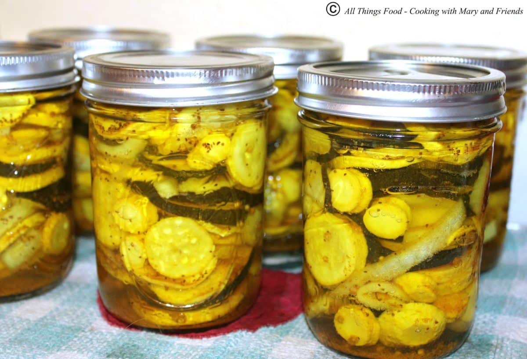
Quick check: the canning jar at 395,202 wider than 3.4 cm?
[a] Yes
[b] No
[a]
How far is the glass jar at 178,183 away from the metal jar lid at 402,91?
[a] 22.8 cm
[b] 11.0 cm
[b]
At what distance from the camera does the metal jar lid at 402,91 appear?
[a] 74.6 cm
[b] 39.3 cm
[b]
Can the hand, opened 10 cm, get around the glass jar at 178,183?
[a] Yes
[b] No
[a]
